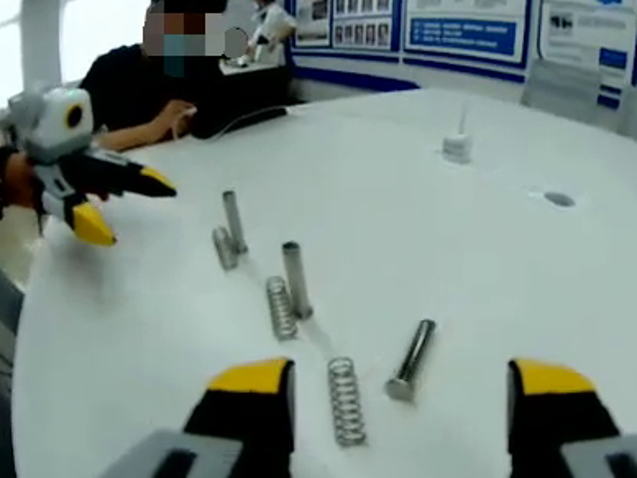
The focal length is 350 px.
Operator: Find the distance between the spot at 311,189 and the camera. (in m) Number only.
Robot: 0.413
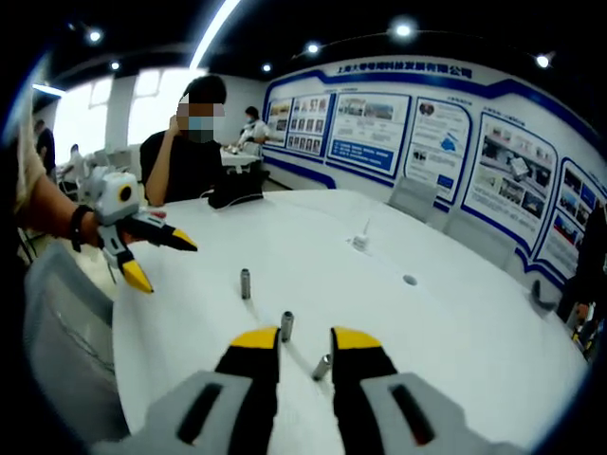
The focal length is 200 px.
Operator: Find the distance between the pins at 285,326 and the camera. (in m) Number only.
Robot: 0.235
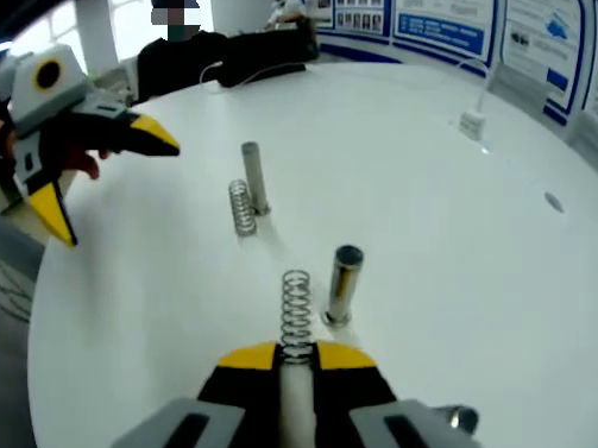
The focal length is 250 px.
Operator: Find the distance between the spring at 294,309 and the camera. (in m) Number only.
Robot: 0.133
